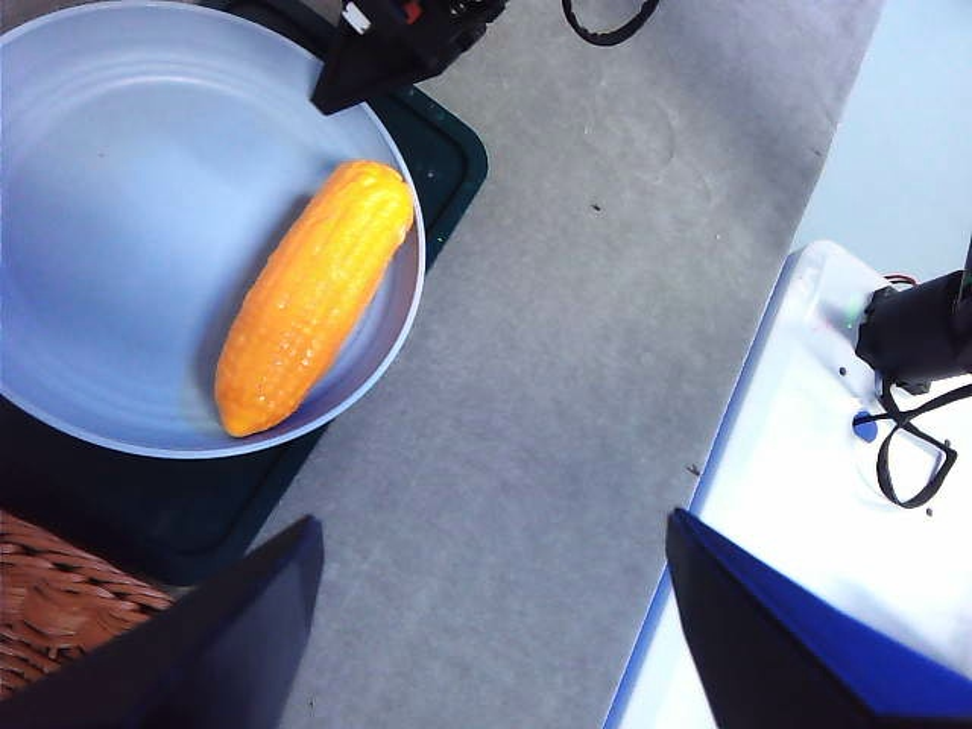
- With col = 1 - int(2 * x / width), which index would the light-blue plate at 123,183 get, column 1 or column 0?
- Column 1.
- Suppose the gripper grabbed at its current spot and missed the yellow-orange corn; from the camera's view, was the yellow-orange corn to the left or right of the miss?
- Left.
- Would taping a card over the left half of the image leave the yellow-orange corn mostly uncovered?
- No.
